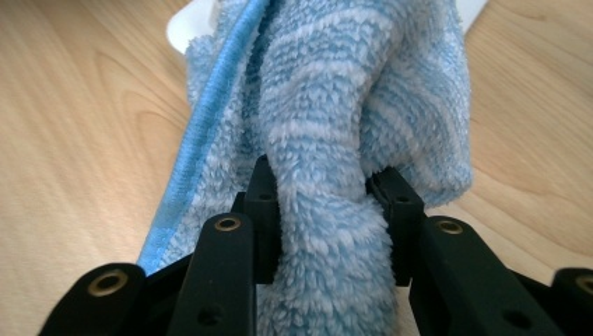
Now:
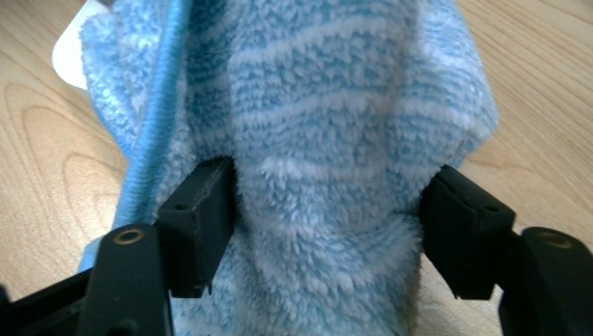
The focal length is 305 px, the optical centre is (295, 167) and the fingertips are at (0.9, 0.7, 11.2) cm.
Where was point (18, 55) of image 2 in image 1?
[135, 68]
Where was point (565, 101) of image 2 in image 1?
out of view
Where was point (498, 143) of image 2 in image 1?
[536, 173]
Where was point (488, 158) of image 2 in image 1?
[529, 186]
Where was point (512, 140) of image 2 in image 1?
[549, 172]
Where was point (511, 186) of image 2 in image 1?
[549, 211]
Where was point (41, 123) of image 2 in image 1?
[152, 126]
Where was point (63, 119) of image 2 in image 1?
[170, 124]
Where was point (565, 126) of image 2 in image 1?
out of view
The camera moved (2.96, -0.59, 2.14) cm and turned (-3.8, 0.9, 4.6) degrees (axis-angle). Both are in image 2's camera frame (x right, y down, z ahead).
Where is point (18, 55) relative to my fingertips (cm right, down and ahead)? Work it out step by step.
Match in image 1: (135, 68)
Lens distortion: small
With the camera's turn undone = (135, 68) rotated by (3.8, -0.9, -4.6) degrees = (117, 58)
Disparity in x = 117 − 18 = 99 px
Pixels from centre = 117 − 295 = -178 px
Depth = (focal length × move right − pixels from centre × move ahead) / disparity = (305 × 2.96 − (-178) × 2.14) / 99 = (902.8 − (-380.92)) / 99 = 1283.72 / 99 = 13.0 cm
Right of the camera = (x − centre x) × depth / focal length = (18 − 295) × 13.0 / 305 = -11.8 cm
Down from the camera = (y − centre y) × depth / focal length = (55 − 167) × 13.0 / 305 = -4.8 cm
Offset = (right, down, depth) − fingertips = (-11.8, -4.8, 13.0) − (0.9, 0.7, 11.2) = (-12.7, -5.5, 1.8) cm
Would the fingertips close on that exact spot? no
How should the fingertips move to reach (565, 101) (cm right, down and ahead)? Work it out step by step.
Match in image 1: out of view, so can't triangulate
Depth ≈ 13.4 cm
Right of the camera = (x − centre x) × depth / focal length = (565 − 295) × 13.4 / 305 = 11.9 cm
Down from the camera = (y − centre y) × depth / focal length = (101 − 167) × 13.4 / 305 = -2.9 cm
Offset = (right, down, depth) − fingertips = (11.9, -2.9, 13.4) − (0.9, 0.7, 11.2) = (11.0, -3.6, 2.2) cm
Would the fingertips close on that exact spot? no
